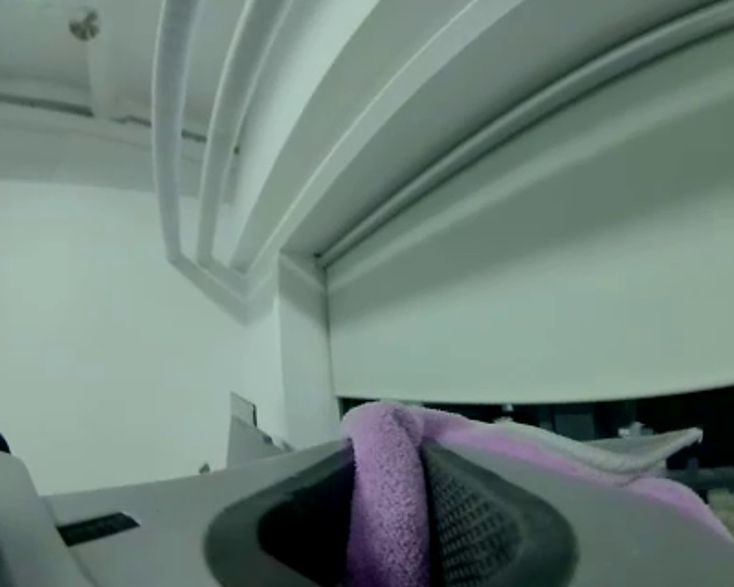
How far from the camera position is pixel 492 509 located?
0.058 metres

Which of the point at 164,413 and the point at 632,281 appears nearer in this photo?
the point at 632,281

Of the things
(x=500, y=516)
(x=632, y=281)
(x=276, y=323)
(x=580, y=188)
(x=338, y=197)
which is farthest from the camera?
(x=276, y=323)

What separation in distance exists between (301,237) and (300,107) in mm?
493

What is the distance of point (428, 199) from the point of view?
0.772 m

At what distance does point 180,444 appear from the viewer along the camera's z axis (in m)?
1.366

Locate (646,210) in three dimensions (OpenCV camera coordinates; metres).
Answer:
(0.458, -0.146, 0.322)

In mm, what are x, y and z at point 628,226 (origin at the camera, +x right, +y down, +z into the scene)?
(438, -119, 349)

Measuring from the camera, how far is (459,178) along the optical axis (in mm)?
680

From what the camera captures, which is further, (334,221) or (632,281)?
(334,221)

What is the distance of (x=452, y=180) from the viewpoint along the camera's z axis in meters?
0.701

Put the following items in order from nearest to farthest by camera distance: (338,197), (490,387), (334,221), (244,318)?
(490,387), (338,197), (334,221), (244,318)

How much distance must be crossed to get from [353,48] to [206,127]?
2332 millimetres

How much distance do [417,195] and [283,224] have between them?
2.057 feet

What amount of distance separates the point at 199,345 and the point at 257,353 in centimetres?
48.2

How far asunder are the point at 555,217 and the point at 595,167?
0.408 ft

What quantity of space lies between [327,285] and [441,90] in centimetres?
94.0

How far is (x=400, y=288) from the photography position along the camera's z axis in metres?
0.850

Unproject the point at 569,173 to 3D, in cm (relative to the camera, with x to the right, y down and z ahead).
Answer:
(39.1, -24.2, 44.1)

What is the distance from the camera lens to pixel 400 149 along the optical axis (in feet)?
2.235

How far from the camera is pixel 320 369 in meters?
1.180

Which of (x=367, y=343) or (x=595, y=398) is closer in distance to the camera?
(x=595, y=398)

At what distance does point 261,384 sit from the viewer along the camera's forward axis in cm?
139.4
